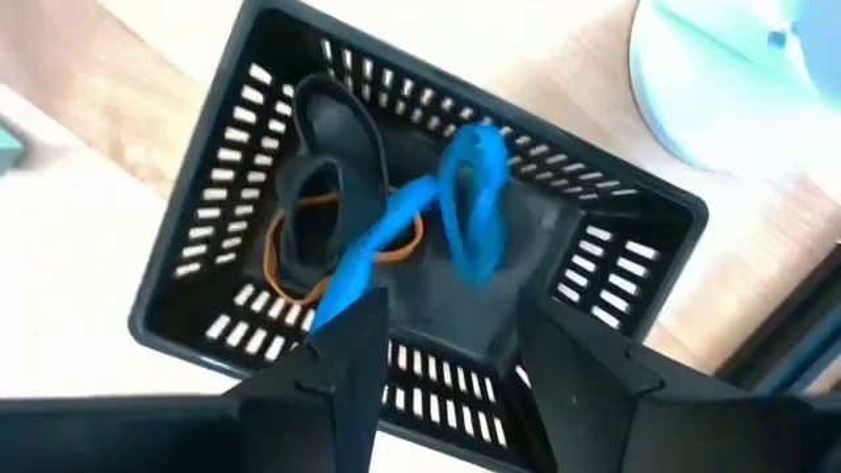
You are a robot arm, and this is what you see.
The black basket at pixel (618,224) sits on which side of the fingers, left or right? Return JSON.
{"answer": "right"}
How far should I advance the hand so its fingertips are level with the black basket at pixel (618,224)? In m, please. Return JSON.
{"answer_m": 0.059}
